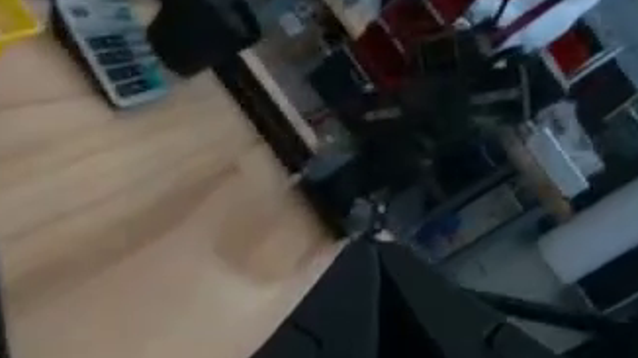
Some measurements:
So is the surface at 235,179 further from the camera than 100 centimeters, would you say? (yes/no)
No

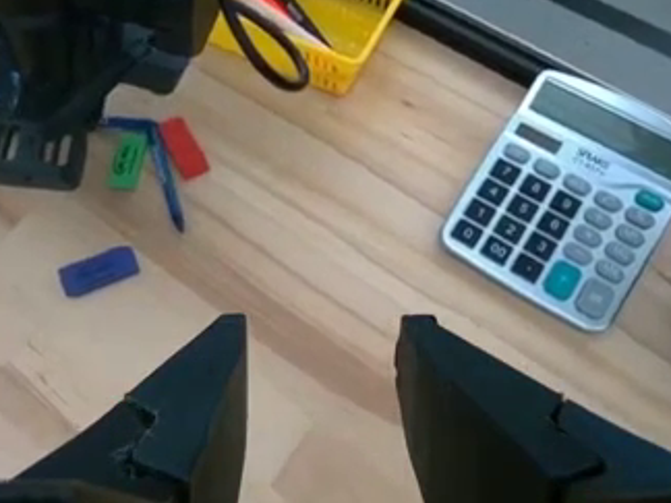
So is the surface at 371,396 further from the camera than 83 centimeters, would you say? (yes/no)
No

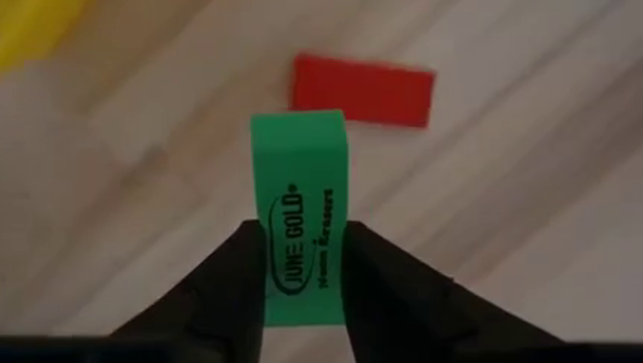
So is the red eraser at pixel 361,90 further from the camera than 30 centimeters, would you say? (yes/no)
No

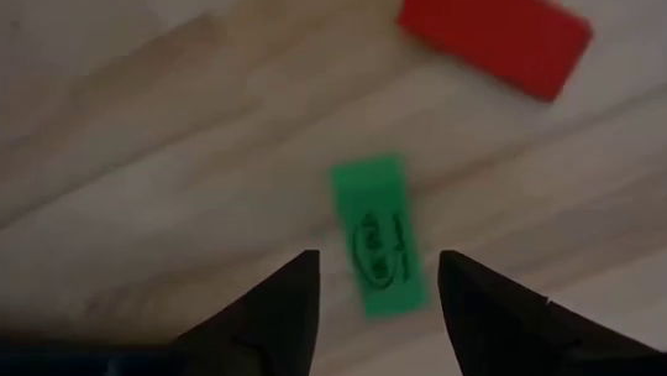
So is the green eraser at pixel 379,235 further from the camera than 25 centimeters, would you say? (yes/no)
No

